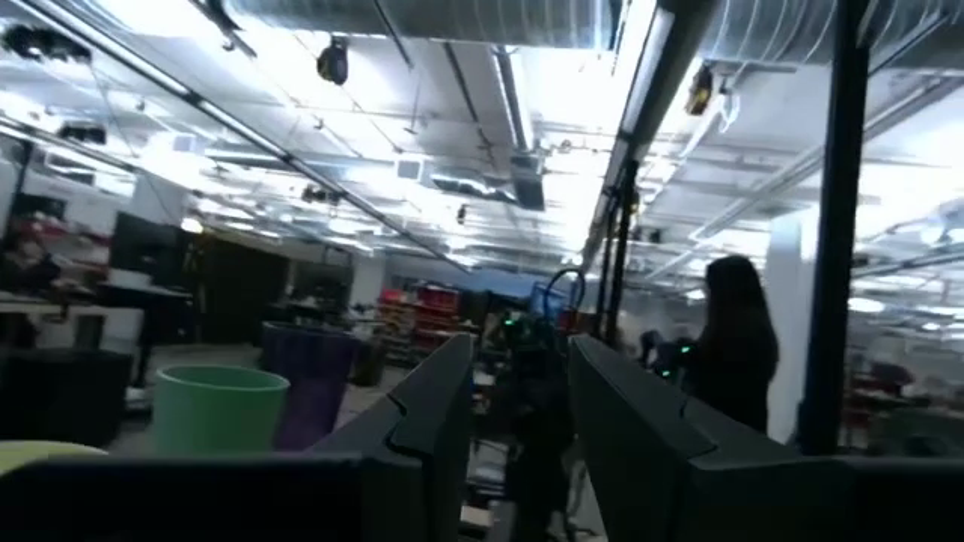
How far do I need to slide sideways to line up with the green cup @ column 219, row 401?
Left 18.7 cm.
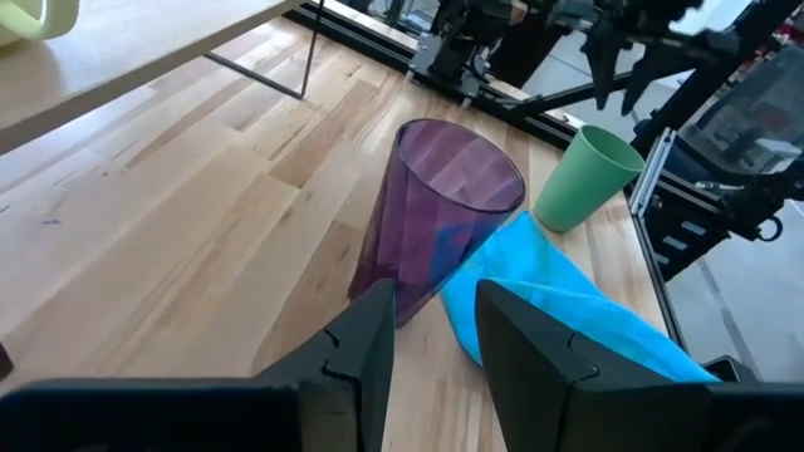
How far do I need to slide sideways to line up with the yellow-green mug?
Left 17.8 cm.
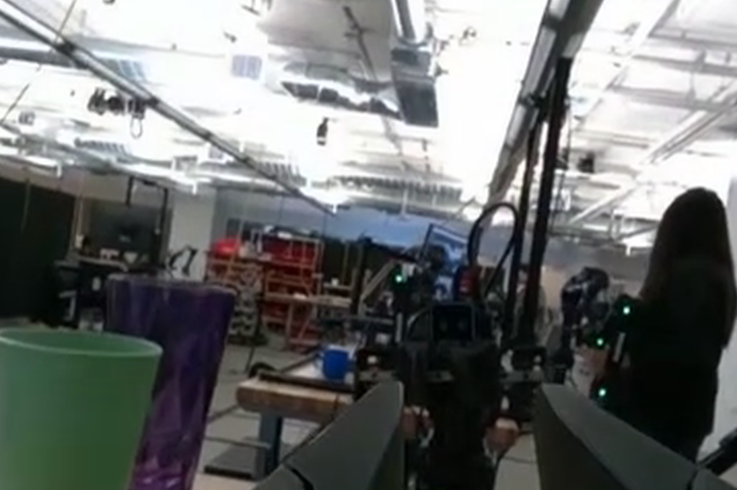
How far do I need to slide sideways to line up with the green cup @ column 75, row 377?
Left 19.0 cm.
